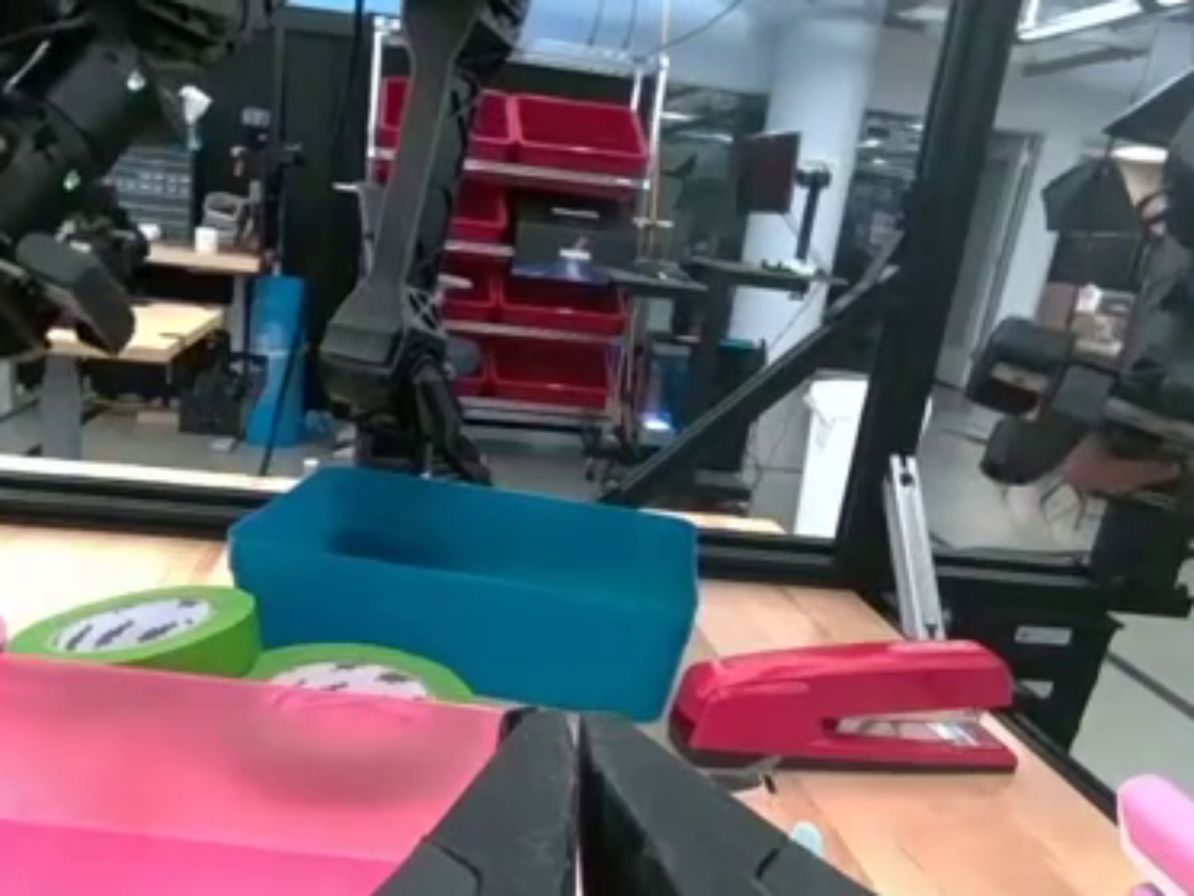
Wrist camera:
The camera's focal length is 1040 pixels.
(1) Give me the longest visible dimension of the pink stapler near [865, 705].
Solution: around 17.5cm
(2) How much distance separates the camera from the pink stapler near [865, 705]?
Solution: around 50.8cm
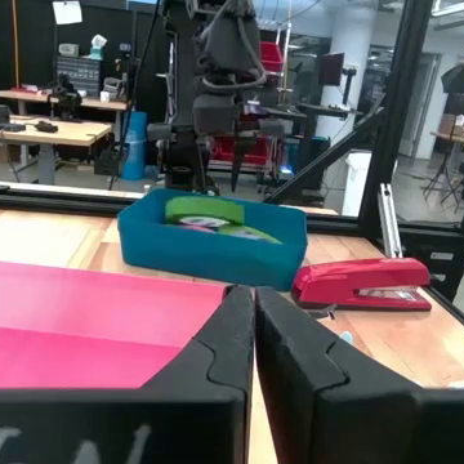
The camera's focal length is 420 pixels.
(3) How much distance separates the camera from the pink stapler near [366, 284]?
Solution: around 50.6cm
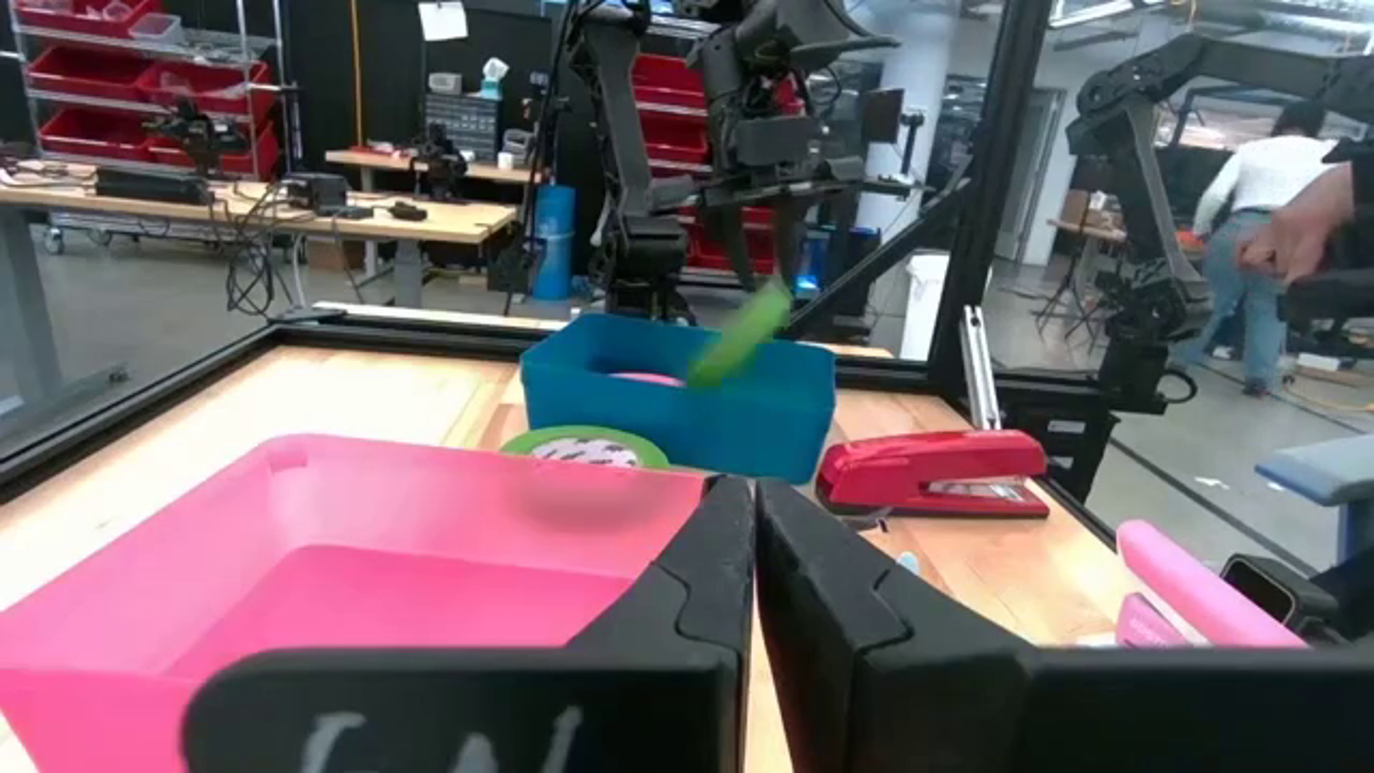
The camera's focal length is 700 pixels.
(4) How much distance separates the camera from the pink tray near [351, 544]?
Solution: around 40.3cm
